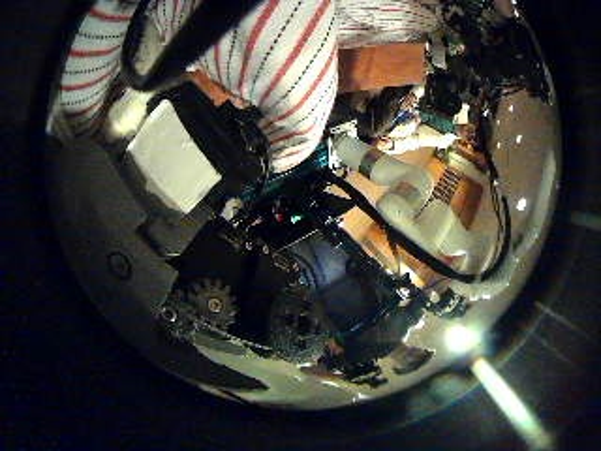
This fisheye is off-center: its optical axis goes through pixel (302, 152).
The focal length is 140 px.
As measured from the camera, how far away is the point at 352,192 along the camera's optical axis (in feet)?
1.11

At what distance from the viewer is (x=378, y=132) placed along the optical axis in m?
0.82

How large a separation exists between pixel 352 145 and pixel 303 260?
0.61 metres

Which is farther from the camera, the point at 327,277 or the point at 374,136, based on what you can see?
the point at 374,136

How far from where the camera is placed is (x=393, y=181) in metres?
0.32

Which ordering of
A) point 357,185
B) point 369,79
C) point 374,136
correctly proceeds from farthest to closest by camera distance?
point 357,185 → point 374,136 → point 369,79

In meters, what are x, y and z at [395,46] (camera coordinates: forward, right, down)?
(0.354, 0.318, -0.364)

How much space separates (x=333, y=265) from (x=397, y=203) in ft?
1.89

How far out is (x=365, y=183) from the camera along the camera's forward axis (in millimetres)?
2372

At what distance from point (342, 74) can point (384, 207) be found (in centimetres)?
33.0

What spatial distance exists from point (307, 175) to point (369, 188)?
2528mm

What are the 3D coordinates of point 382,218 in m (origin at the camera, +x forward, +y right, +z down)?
(0.279, 0.181, 0.152)

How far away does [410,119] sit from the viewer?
0.81 m

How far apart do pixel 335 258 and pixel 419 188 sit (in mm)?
609

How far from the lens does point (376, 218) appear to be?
28.4cm

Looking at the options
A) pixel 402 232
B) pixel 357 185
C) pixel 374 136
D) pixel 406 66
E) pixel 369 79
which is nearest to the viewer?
pixel 402 232

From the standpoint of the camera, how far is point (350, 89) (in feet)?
1.14

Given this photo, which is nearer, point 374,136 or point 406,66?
point 406,66

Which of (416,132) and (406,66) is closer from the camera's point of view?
(406,66)

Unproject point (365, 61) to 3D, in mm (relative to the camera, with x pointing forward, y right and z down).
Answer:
(330, 173, -251)

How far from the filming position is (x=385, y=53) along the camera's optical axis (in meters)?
0.35

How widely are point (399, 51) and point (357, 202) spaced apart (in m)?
0.53

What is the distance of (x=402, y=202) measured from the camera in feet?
0.83
